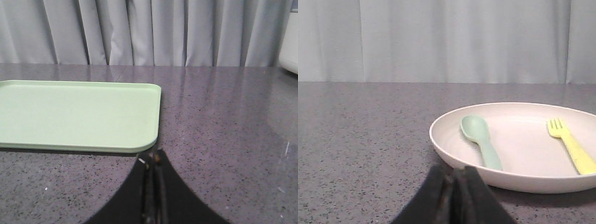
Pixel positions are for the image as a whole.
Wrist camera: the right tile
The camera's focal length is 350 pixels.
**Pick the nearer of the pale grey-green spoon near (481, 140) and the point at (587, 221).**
the point at (587, 221)

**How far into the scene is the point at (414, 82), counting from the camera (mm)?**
780 millimetres

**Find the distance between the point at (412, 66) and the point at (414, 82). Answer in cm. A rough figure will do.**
3 centimetres

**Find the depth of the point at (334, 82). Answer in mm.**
780 millimetres

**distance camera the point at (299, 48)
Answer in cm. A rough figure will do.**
76 centimetres

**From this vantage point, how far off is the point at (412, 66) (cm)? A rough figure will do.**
77 centimetres

